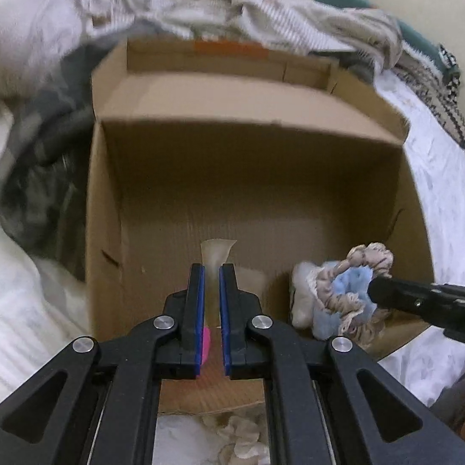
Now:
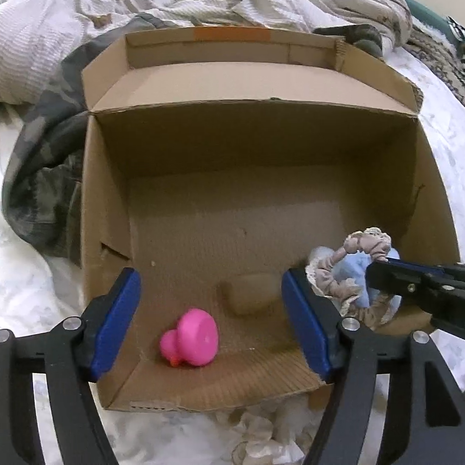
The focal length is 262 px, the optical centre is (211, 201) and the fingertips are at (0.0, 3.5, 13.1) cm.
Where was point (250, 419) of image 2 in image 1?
[237, 422]
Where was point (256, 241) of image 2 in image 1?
[243, 253]
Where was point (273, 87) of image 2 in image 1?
[269, 106]
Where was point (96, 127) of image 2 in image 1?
[102, 134]
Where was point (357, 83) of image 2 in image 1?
[348, 107]
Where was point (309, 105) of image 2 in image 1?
[304, 129]
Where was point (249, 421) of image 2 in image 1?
[236, 424]
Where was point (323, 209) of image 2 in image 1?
[308, 226]
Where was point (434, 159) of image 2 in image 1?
[415, 184]
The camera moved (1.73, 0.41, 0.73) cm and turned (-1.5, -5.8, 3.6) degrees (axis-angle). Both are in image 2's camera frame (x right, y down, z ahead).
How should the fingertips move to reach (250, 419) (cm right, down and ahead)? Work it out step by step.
Same point in image 1: (237, 422)
Lens distortion: large, but it has little effect on this depth
Corrected for the turn = (237, 422) rotated by (1.5, 5.8, -3.6) degrees = (277, 411)
Shift in x = 277 - 250 = 27 px
Pixels from centre = 277 - 211 = 66 px
Depth = (focal length * move right - pixels from centre * move ahead) / shift = (262 * 1.73 - 66 * 0.73) / 27 = (453.26 - 48.18) / 27 = 405.08 / 27 = 15.0 cm
Right of the camera ~ 3.1 cm
Down from the camera ~ 16.9 cm
Offset = (right, down, depth) - fingertips = (3.1, 16.9, 15.0) - (0.0, 3.5, 13.1) = (3.1, 13.4, 1.9) cm
Between the fingers? no
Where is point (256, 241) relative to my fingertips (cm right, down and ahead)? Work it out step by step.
Same point in image 1: (243, 253)
Lens distortion: small
Corrected for the turn = (243, 253) rotated by (1.5, 5.8, -3.6) degrees = (273, 244)
Shift in x = 273 - 256 = 17 px
Pixels from centre = 273 - 211 = 62 px
Depth = (focal length * move right - pixels from centre * move ahead) / shift = (262 * 1.73 - 62 * 0.73) / 17 = (453.26 - 45.26) / 17 = 408 / 17 = 24.0 cm
Right of the camera = (x - centre x) * depth / focal length = (256 - 211) * 24.0 / 262 = 4.1 cm
Down from the camera = (y - centre y) * depth / focal length = (241 - 201) * 24.0 / 262 = 3.7 cm
Offset = (right, down, depth) - fingertips = (4.1, 3.7, 24.0) - (0.0, 3.5, 13.1) = (4.1, 0.2, 10.9) cm
Between the fingers? no
